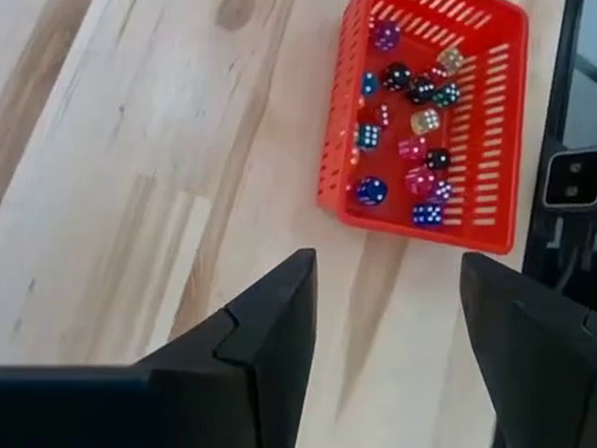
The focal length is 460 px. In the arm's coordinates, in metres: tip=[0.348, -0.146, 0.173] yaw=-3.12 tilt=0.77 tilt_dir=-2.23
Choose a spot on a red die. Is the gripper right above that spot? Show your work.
Red die: pixel (420, 177)
Going straight down, the gripper lands at: (211, 290)
Error right in the picture: about 0.119 m
Error up in the picture: about 0.071 m
Picture right, in the arm's axes = (cos(yaw), sin(yaw)) = (cos(-3.12), sin(-3.12)) = (-1.000, -0.022)
Picture up, in the arm's axes = (-sin(yaw), cos(yaw)) = (0.022, -1.000)
Move = error right * picture right + error up * picture up = 0.119 * (-1.000, -0.022) + 0.071 * (0.022, -1.000) = (-0.117, -0.074) m
Target = tip + move = (0.348, -0.146) + (-0.117, -0.074) = (0.231, -0.220) m
Distance to move = sqrt((-0.117)^2 + (-0.074)^2) = 0.138 m
Lined up (within 0.02 m)? 0.138 >= 0.02, so no
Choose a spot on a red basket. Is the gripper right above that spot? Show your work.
Red basket: pixel (448, 13)
Going straight down, the gripper lands at: (211, 290)
Error right in the picture: about 0.121 m
Error up in the picture: about 0.169 m
Picture right, in the arm's axes = (cos(yaw), sin(yaw)) = (cos(-3.12), sin(-3.12)) = (-1.000, -0.022)
Picture up, in the arm's axes = (-sin(yaw), cos(yaw)) = (0.022, -1.000)
Move = error right * picture right + error up * picture up = 0.121 * (-1.000, -0.022) + 0.169 * (0.022, -1.000) = (-0.117, -0.172) m
Target = tip + move = (0.348, -0.146) + (-0.117, -0.172) = (0.231, -0.318) m
Distance to move = sqrt((-0.117)^2 + (-0.172)^2) = 0.208 m
Lined up (within 0.02 m)? 0.208 >= 0.02, so no
